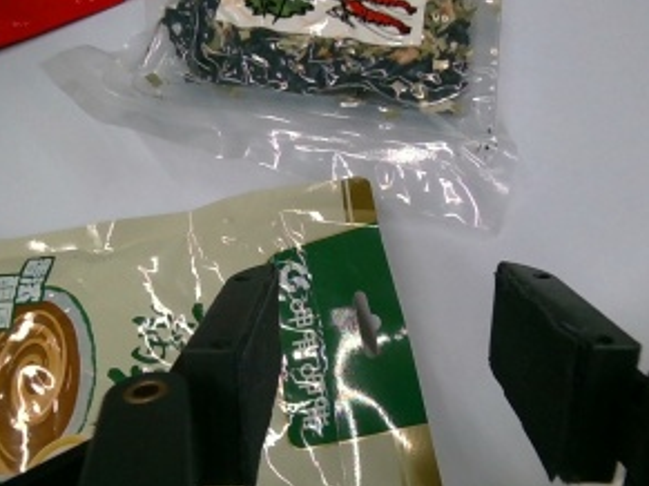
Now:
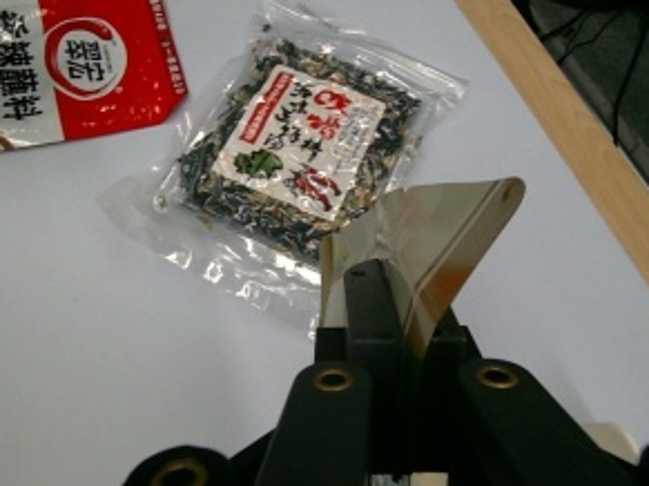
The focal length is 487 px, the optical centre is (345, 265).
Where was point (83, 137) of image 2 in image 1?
[16, 40]
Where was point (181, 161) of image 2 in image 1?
[168, 22]
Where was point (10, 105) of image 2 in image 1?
out of view
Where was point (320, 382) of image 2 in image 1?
on the gripper
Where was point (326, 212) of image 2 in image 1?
[406, 37]
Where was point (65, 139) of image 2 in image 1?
out of view
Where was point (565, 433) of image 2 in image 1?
on the gripper
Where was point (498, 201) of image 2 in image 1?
moved
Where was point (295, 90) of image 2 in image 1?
out of view
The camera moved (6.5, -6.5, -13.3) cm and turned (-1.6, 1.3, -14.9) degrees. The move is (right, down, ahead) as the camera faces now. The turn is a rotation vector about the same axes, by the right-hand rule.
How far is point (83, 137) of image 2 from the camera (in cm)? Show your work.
In image 1: (16, 40)
Lens distortion: small
Corrected for the turn = (16, 40) rotated by (1.6, -1.3, 14.9) degrees = (68, -61)
Disparity in y = -61 − 137 = -198 px
Pixels from centre = -61 − 265 = -326 px
Depth = (focal length × move down − pixels from centre × move ahead) / disparity = (487 × (-6.5) − (-326) × (-13.3)) / (-198) = (-3165.5 − 4335.8) / (-198) = -7501.3 / (-198) = 37.9 cm
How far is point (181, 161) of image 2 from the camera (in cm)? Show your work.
In image 1: (168, 22)
Lens distortion: small
Corrected for the turn = (168, 22) rotated by (1.6, -1.3, 14.9) degrees = (225, -37)
Disparity in y = -37 − 161 = -198 px
Pixels from centre = -37 − 265 = -302 px
Depth = (focal length × move down − pixels from centre × move ahead) / disparity = (487 × (-6.5) − (-302) × (-13.3)) / (-198) = (-3165.5 − 4016.6) / (-198) = -7182.1 / (-198) = 36.3 cm
